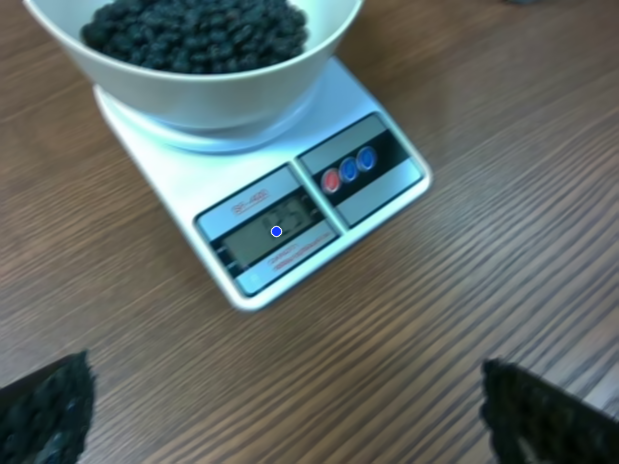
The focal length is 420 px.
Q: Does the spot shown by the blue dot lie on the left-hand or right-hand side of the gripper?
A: Hmm, left.
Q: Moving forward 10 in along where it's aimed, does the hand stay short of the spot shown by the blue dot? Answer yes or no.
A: no
